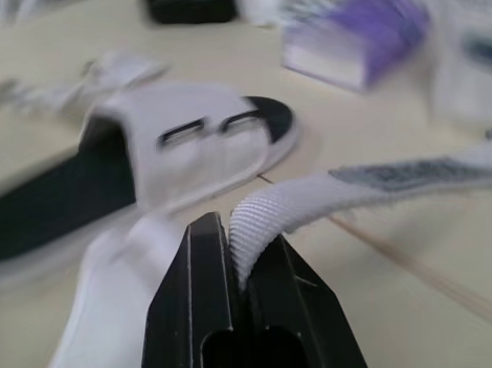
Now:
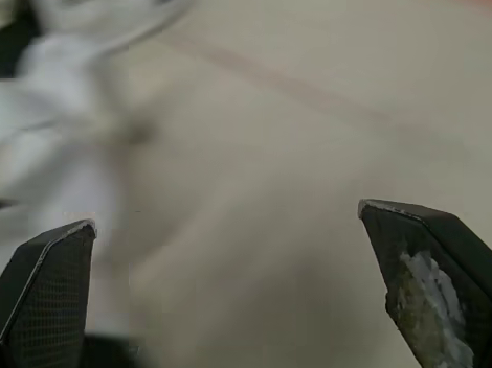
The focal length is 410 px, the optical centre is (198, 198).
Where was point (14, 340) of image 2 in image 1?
on the gripper
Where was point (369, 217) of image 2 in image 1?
on the gripper
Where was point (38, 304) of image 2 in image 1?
on the gripper
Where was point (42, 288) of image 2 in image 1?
on the gripper
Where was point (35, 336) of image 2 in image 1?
on the gripper
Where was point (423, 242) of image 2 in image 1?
on the gripper
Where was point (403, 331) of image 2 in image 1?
on the gripper
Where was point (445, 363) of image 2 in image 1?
on the gripper
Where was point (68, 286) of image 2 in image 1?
on the gripper
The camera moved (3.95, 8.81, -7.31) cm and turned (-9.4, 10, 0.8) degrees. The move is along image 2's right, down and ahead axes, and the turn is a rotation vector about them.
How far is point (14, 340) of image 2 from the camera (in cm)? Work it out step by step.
In image 1: it moves with the camera, so can't triangulate
Depth by eye ≈ 6.0 cm
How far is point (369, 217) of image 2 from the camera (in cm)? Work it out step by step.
In image 1: it moves with the camera, so can't triangulate
Depth by eye ≈ 10.0 cm
